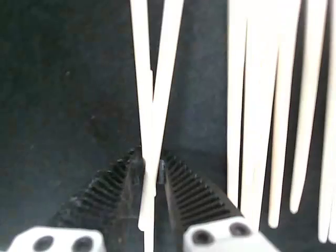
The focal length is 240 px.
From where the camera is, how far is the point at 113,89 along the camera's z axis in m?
0.108

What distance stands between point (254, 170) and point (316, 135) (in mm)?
35

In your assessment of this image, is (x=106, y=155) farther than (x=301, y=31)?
Yes

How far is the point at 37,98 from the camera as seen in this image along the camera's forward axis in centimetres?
11.1

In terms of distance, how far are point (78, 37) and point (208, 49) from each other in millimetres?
54

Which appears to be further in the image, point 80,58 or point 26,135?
point 26,135

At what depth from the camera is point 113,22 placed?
94 millimetres

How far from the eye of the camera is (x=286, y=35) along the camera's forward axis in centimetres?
9.8

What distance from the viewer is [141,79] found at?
106 mm

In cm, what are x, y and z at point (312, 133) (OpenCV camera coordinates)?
(7.3, 0.5, 11.9)

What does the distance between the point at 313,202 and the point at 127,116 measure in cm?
11.9

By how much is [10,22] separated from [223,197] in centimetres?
11.0

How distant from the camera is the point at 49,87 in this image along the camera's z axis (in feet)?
0.356

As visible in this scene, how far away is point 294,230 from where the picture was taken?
0.504ft

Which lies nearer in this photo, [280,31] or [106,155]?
[280,31]

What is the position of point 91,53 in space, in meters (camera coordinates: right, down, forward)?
(-0.031, -0.029, 0.100)

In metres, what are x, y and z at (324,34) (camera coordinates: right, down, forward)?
(0.066, -0.036, 0.098)

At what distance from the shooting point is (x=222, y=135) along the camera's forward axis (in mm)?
119

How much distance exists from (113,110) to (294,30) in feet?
0.277

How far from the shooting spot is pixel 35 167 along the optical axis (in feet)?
0.432
